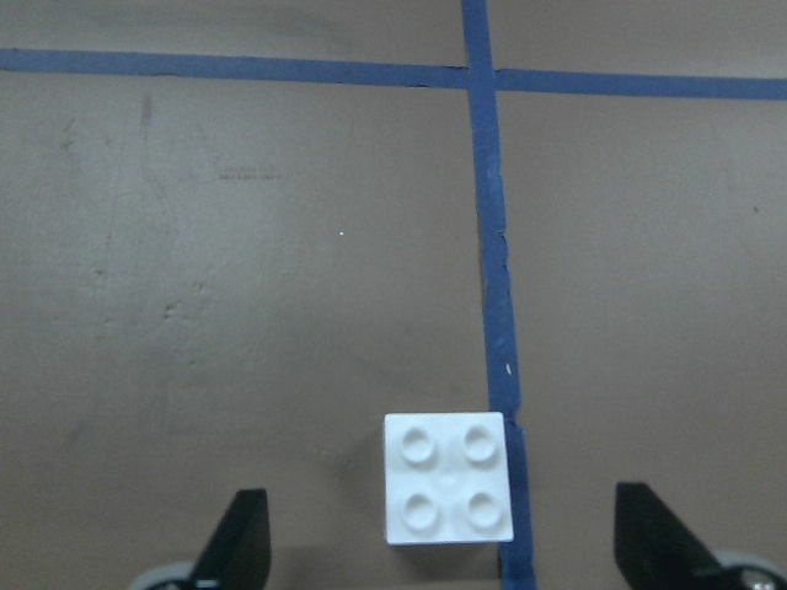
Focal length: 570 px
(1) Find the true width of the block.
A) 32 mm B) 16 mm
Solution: A
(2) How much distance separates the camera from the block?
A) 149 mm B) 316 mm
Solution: A
